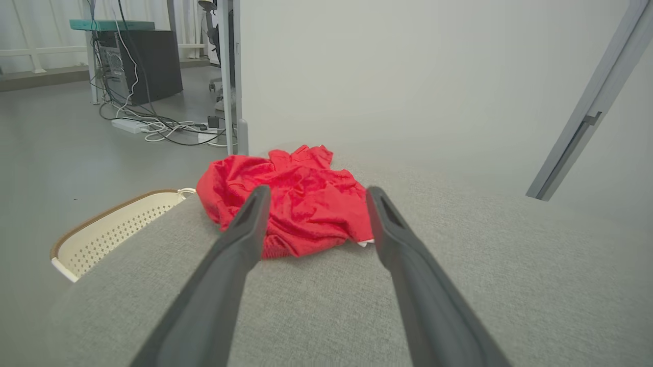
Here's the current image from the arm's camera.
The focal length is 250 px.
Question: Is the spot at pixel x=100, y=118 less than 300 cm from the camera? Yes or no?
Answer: Yes

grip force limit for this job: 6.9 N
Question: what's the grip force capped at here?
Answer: the grip force is capped at 6.9 N.

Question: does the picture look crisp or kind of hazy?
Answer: kind of hazy, low contrast

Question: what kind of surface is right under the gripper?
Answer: it's a plain grey surface that looks like fabric.

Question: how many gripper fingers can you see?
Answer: two

